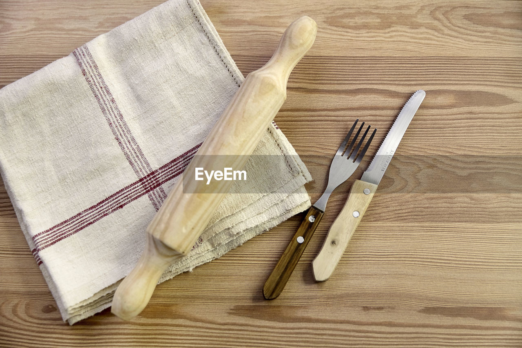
Q: How far away does the wooden rolling pin sit from the point where this was shot in cm? Leave out the unit.
A: 50.3
Q: Find the depth of the rolling pin handle at (143, 278). Measure in cm. Leave out the unit.
A: 49.1
Q: Camera distance of the surface at (403, 72) in cm? Leave out the unit.
A: 61.7
Q: What's the depth of the surface at (2, 40) in this frame in cm? Leave out the unit.
A: 62.3
Q: How far into the scene is the dark wood fork handle at (292, 254), counting from the camera in cm? Leave out the unit.
A: 55.9
Q: the depth at the metal fork in cm? Leave out the unit.
A: 56.8
Q: Is the surface at (455, 16) at less than 40 cm from the camera? (Y/N)
A: N
Q: how far away is the surface at (157, 54) from the camera in this shot
Measure in cm. Leave out the unit.
A: 57.3
